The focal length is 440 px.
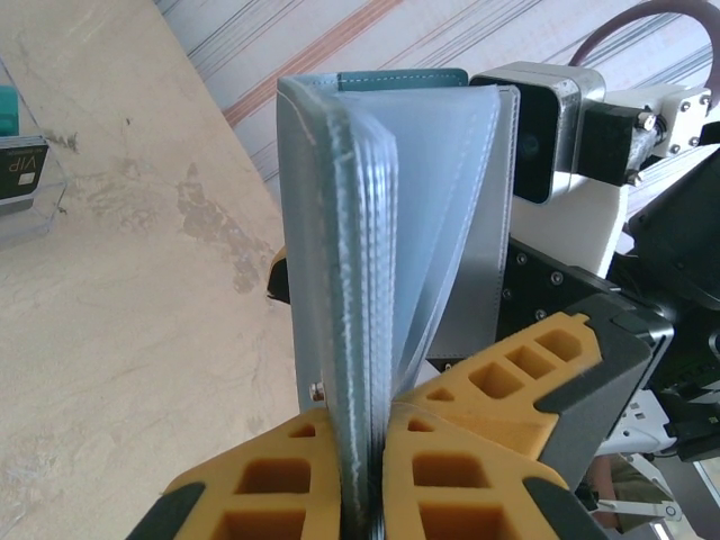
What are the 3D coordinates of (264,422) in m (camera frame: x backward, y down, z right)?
(-0.438, 0.156, -0.091)

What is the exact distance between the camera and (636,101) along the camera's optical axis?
0.447 feet

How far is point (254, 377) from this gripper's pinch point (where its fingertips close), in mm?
388

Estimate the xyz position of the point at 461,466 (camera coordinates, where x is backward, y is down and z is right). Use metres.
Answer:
(-0.069, 0.032, 0.017)

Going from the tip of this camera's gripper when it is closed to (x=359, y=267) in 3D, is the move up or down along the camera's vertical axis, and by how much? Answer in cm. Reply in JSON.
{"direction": "up", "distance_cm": 3.4}

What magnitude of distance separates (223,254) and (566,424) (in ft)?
1.500

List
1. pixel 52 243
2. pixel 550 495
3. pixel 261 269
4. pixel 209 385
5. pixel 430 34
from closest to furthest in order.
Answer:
pixel 550 495 → pixel 52 243 → pixel 209 385 → pixel 261 269 → pixel 430 34

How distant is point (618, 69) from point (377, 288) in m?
0.725

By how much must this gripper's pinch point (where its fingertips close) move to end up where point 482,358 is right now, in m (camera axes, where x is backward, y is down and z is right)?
(-0.018, -0.011, 0.031)

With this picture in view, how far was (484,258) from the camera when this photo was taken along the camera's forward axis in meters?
0.149

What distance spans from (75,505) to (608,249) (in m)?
0.317

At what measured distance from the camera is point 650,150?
14.0 cm

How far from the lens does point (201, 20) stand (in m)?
0.701

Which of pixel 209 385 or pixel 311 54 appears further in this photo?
pixel 311 54

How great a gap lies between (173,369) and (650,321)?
0.351 metres

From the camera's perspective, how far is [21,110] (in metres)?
0.315

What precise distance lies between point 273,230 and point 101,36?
30.7 centimetres

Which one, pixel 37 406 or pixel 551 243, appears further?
pixel 37 406

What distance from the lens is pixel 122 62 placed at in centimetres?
50.4

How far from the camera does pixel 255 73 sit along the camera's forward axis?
711mm

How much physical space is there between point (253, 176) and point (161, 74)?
0.179 metres

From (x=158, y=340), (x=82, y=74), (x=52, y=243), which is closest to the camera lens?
(x=52, y=243)

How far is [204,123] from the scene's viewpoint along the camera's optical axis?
606mm

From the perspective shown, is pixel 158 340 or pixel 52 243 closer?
pixel 52 243

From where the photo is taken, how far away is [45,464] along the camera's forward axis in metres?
0.258

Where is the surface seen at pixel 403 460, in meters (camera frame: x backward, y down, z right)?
(-0.068, 0.030, 0.007)

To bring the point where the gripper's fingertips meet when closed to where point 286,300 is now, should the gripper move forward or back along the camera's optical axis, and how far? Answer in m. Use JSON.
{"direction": "forward", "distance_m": 0.083}
